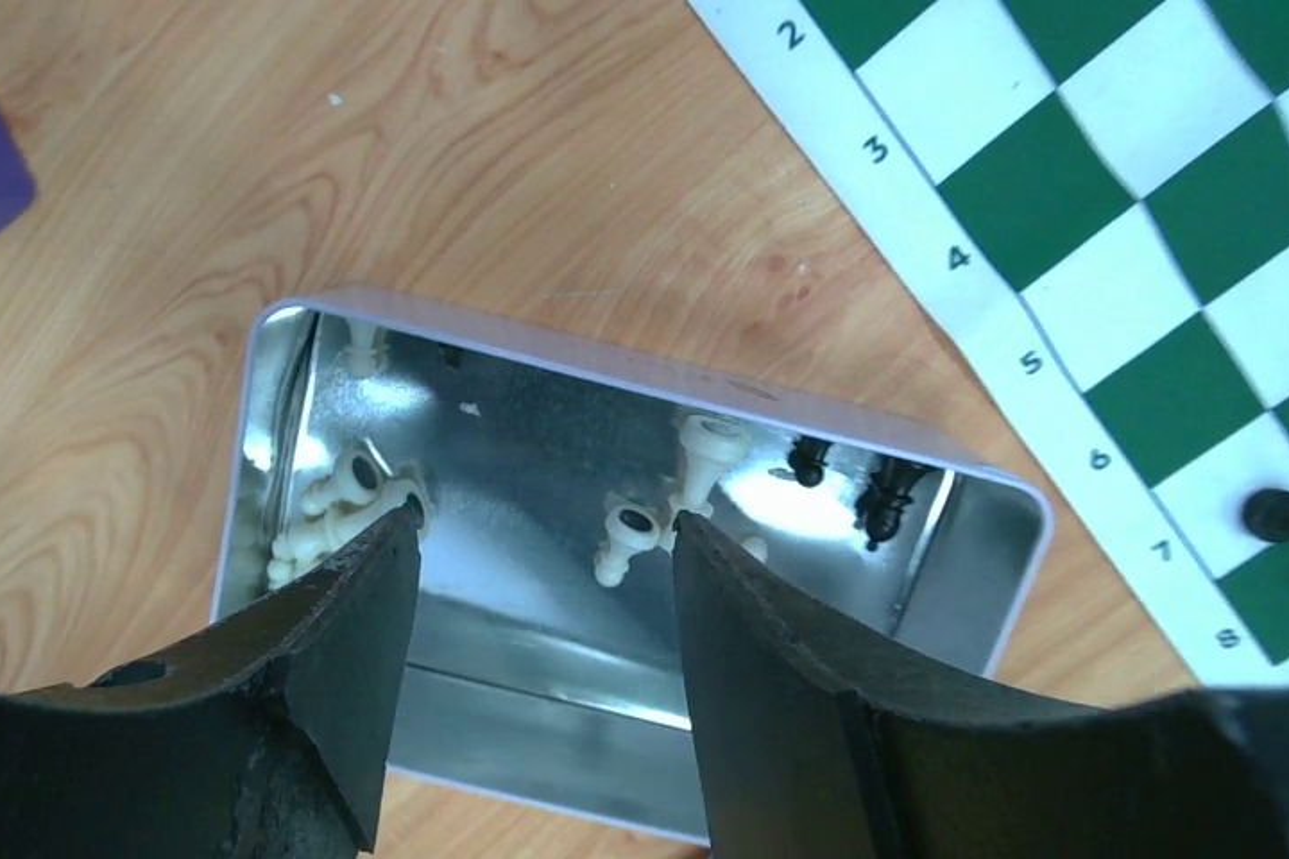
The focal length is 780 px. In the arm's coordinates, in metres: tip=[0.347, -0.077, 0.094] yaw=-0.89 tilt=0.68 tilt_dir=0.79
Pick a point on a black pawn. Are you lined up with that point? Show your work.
Black pawn: pixel (1257, 518)
Spot straight below the gripper: (569, 438)
Error right in the image ~ 0.198 m
Error up in the image ~ -0.018 m
Image right, in the arm's axes = (cos(yaw), sin(yaw)) = (cos(-0.89), sin(-0.89)) = (0.629, -0.777)
Image up, in the arm's axes = (-sin(yaw), cos(yaw)) = (0.777, 0.629)
Move = error right * image right + error up * image up = 0.198 * (0.629, -0.777) + (-0.018) * (0.777, 0.629) = (0.111, -0.165) m
Goal = tip + move = (0.347, -0.077) + (0.111, -0.165) = (0.458, -0.242) m
Length of the move = sqrt(0.111**2 + (-0.165)**2) = 0.199 m
Lined up (within 0.02 m)? 0.199 >= 0.02, so no
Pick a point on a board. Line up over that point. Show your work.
Board: pixel (1042, 138)
Spot straight below the gripper: (569, 438)
Error right in the image ~ 0.123 m
Error up in the image ~ 0.085 m
Image right, in the arm's axes = (cos(yaw), sin(yaw)) = (cos(-0.89), sin(-0.89)) = (0.629, -0.777)
Image up, in the arm's axes = (-sin(yaw), cos(yaw)) = (0.777, 0.629)
Move = error right * image right + error up * image up = 0.123 * (0.629, -0.777) + 0.085 * (0.777, 0.629) = (0.143, -0.042) m
Goal = tip + move = (0.347, -0.077) + (0.143, -0.042) = (0.490, -0.119) m
Length of the move = sqrt(0.143**2 + (-0.042)**2) = 0.149 m
Already lined up (within 0.02 m)? 0.149 >= 0.02, so no
